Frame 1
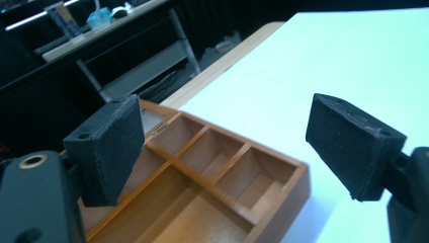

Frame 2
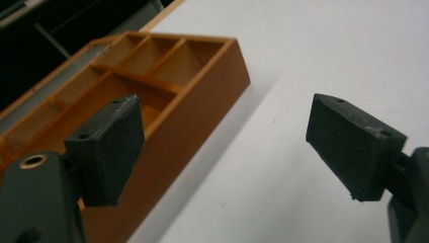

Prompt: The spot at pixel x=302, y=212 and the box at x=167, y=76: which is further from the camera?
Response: The box at x=167, y=76.

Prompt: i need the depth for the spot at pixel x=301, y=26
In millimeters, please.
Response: 287 mm.

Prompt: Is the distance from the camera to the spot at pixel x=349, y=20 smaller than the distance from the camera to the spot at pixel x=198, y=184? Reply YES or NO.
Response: NO.

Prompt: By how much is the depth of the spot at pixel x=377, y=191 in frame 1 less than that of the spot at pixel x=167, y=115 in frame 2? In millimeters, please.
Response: 82 mm.

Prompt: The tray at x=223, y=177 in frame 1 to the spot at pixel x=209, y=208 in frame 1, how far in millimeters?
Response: 52 mm.

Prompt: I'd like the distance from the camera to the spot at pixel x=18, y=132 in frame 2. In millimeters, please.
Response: 249 mm.

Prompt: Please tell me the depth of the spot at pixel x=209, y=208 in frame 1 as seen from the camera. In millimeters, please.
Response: 245 mm.

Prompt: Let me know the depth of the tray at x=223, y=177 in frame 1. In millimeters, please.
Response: 217 mm.

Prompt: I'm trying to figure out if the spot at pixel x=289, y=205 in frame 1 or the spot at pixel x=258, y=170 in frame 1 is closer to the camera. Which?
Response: The spot at pixel x=289, y=205 in frame 1.

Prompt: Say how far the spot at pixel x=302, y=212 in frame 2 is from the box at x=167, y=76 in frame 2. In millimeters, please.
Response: 165 mm.

